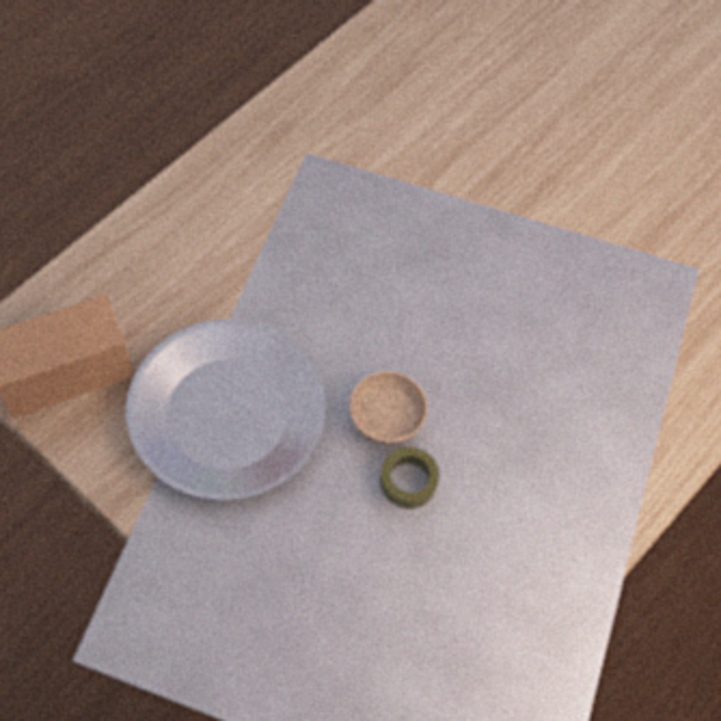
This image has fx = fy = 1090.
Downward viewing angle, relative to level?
62 deg.
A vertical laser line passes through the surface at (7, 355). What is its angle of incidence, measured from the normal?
0 deg.
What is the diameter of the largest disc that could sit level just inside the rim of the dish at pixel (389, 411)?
6.1 cm.
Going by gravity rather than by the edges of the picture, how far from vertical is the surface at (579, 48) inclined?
90 deg.
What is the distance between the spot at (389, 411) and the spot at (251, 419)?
11.7 cm.
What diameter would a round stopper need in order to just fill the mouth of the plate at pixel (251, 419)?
16.0 cm.
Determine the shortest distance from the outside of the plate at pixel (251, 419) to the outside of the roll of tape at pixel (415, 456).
5.6 cm.
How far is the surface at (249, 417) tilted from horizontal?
0 deg.
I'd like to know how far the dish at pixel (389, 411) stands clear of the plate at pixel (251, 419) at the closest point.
2.1 cm.
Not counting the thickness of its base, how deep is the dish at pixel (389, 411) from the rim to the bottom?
1.7 cm.
